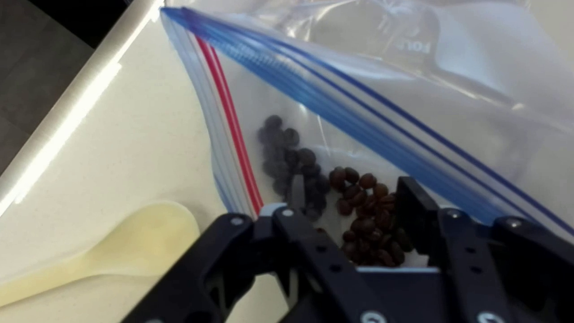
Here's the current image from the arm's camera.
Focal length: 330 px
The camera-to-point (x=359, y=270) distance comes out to 9.7 cm.
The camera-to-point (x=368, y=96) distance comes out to 18.8 cm.
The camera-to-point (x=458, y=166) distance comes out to 19.5 cm.
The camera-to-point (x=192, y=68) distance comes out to 18.1 cm.
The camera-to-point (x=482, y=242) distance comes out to 10.0 cm.
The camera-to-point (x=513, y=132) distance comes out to 20.0 cm.
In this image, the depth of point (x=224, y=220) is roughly 11.7 cm.
